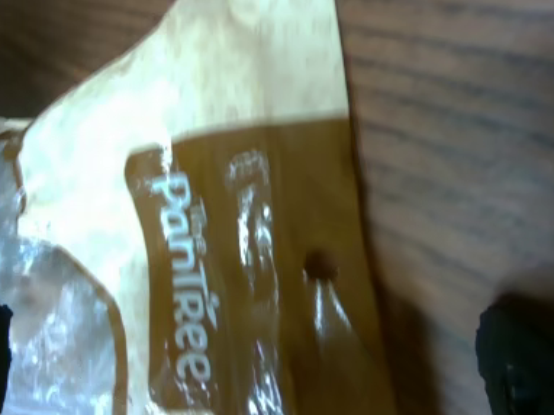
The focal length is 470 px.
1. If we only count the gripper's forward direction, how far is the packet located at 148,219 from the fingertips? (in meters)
0.041 m
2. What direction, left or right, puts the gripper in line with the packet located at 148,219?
Left
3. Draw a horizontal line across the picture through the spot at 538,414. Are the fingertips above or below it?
Above
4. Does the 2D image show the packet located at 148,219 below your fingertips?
No
